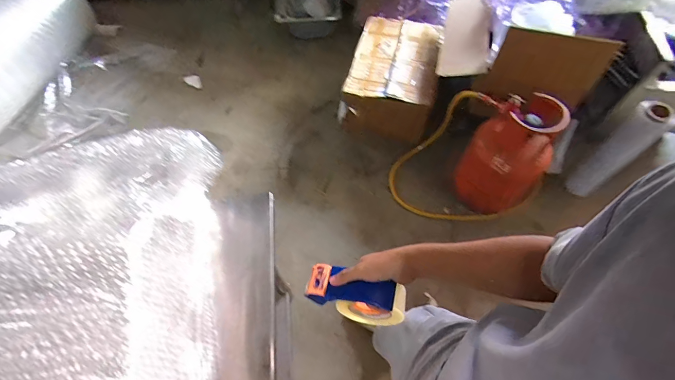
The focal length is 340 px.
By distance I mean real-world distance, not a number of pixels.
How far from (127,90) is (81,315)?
2113mm

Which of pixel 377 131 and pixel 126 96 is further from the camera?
pixel 126 96

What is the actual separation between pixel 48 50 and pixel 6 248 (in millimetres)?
2098

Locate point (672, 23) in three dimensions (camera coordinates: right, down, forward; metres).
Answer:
(1.197, -0.592, 1.205)

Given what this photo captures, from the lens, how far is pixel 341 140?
186.2 centimetres

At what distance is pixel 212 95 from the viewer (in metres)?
2.017

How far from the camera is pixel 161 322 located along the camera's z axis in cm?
44.2

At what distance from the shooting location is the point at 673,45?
1234mm

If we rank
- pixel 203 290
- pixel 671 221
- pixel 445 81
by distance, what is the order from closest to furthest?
pixel 671 221, pixel 203 290, pixel 445 81

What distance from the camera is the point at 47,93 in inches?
73.90

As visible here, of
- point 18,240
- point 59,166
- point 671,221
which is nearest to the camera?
point 671,221

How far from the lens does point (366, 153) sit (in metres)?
1.754

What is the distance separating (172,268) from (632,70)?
1.726 metres

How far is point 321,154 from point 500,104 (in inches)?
35.80

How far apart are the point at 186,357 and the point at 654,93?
5.573ft

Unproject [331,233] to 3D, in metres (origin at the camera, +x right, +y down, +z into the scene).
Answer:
(-0.028, 0.204, 1.587)

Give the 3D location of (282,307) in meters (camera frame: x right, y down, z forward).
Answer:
(-0.212, 0.450, 1.291)

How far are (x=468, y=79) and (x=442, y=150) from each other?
0.411m

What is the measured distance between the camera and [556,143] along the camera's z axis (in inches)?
65.02

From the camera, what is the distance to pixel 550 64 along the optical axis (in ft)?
4.263

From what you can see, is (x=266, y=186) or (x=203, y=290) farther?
(x=266, y=186)

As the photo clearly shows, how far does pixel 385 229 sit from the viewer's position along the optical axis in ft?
5.203

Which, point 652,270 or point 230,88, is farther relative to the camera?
point 230,88
